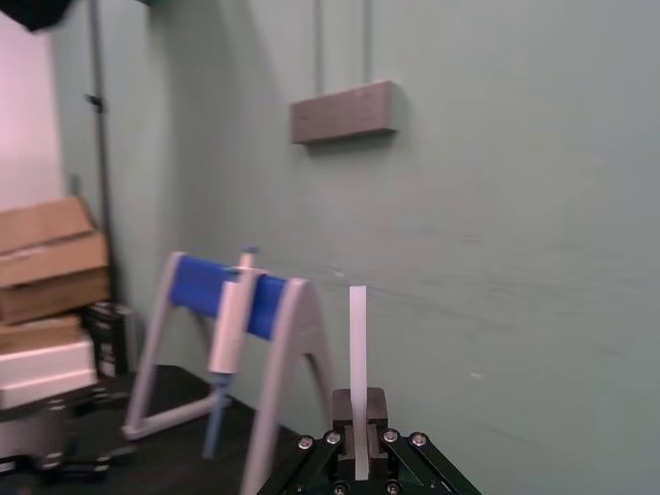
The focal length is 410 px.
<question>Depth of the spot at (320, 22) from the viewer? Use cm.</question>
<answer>Estimated at 86.0 cm.</answer>
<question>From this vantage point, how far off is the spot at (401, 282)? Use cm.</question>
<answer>78.3 cm.</answer>
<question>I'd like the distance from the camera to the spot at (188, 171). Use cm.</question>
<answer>Estimated at 128.7 cm.</answer>
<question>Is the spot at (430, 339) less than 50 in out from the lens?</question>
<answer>Yes</answer>
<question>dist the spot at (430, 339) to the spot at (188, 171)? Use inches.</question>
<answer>roughly 36.8 in</answer>
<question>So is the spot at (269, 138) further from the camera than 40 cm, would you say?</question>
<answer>Yes</answer>
